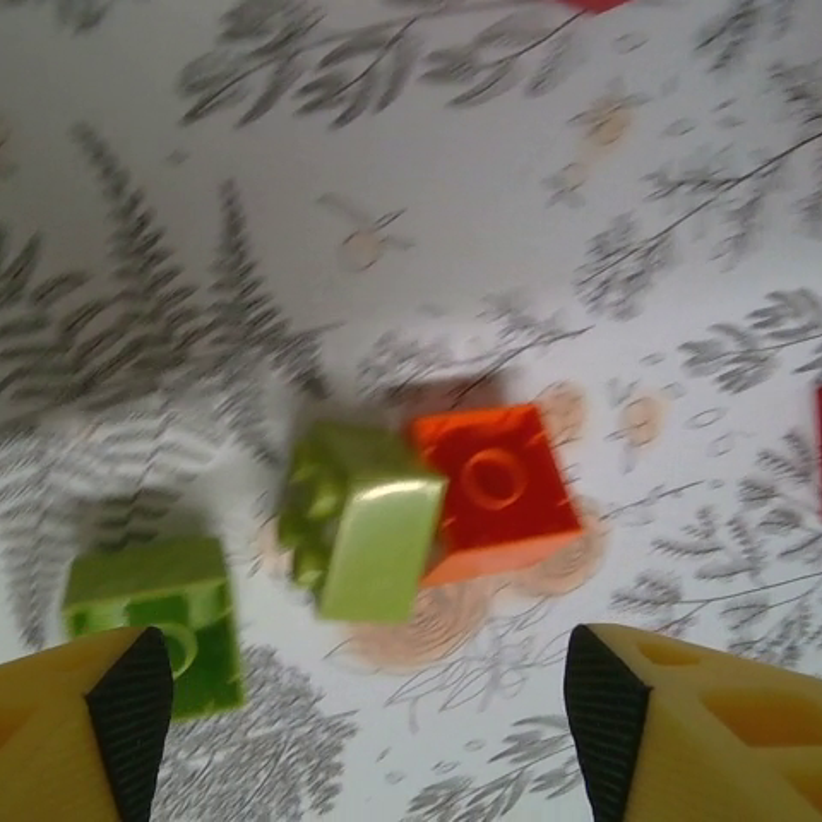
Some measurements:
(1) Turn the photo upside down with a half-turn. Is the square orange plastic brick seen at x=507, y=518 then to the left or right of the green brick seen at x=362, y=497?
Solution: left
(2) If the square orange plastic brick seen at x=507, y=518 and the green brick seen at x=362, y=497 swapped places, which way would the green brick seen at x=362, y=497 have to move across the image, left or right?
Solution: right
